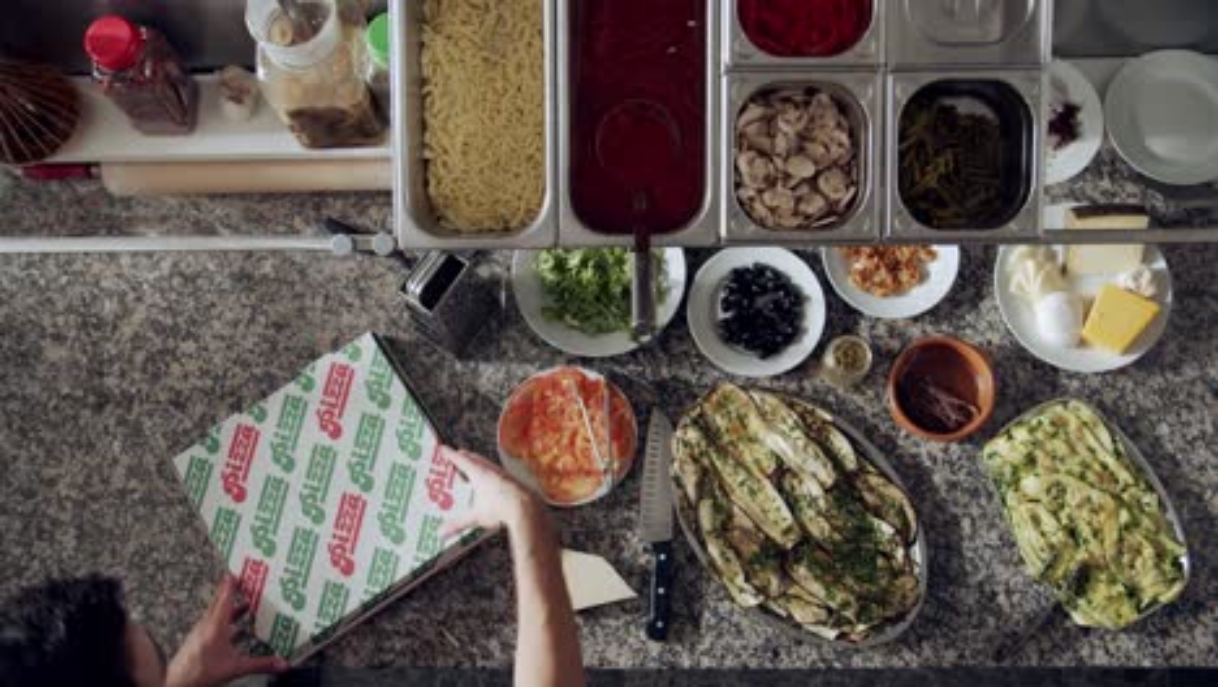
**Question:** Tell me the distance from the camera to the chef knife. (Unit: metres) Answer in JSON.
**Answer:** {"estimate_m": 2.34}

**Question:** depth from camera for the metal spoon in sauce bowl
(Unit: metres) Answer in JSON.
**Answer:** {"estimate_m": 2.10}

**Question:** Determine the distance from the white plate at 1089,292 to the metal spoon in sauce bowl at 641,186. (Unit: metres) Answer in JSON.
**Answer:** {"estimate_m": 0.64}

